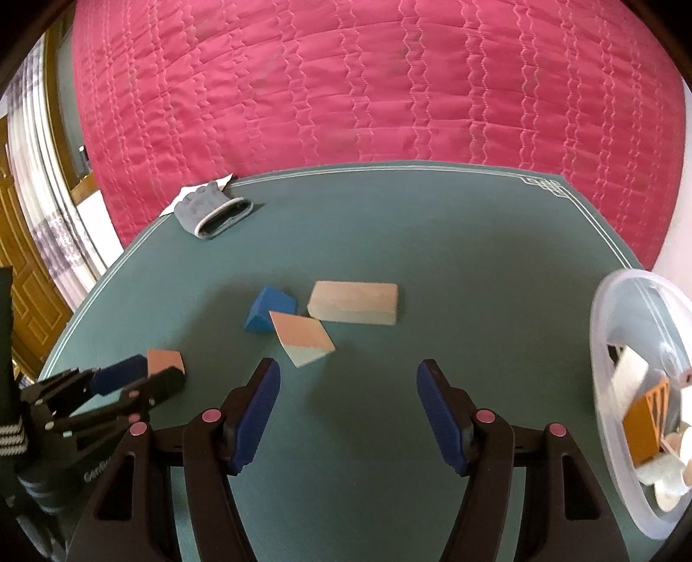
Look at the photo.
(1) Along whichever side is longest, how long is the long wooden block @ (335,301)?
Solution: 6 centimetres.
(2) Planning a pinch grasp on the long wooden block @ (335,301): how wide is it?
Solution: 3 centimetres.
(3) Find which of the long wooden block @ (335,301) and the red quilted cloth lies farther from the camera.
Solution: The red quilted cloth.
